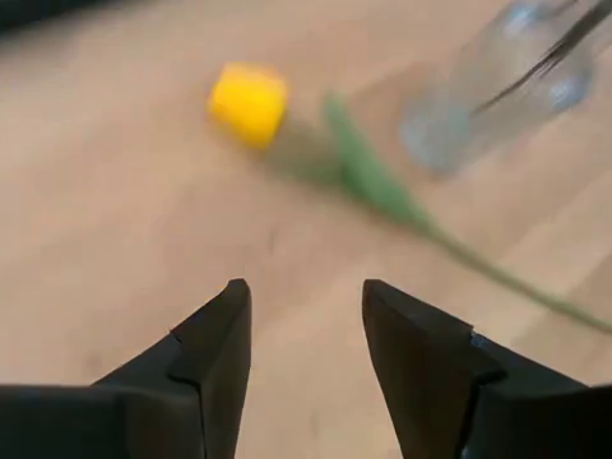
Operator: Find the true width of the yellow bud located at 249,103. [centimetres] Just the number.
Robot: 4
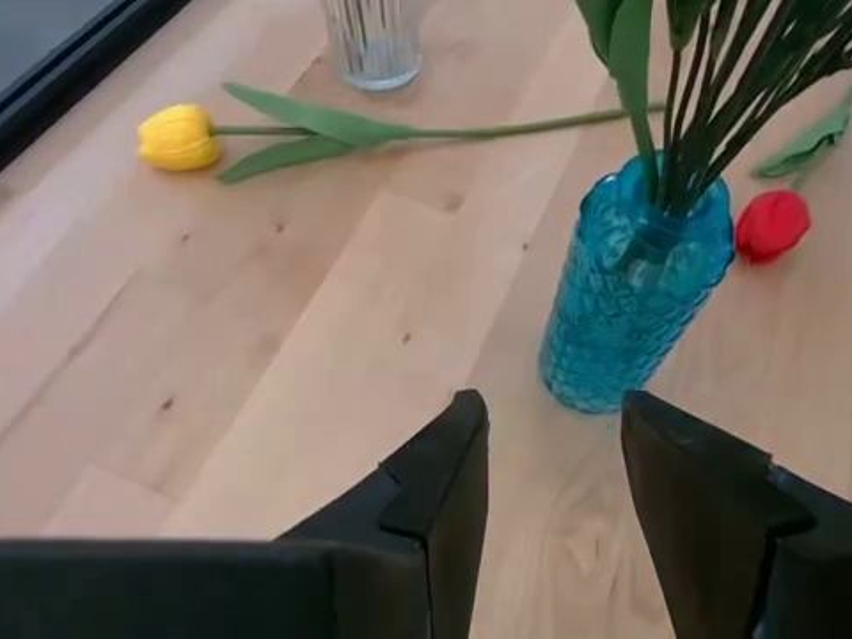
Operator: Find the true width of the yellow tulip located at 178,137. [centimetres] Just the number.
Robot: 4
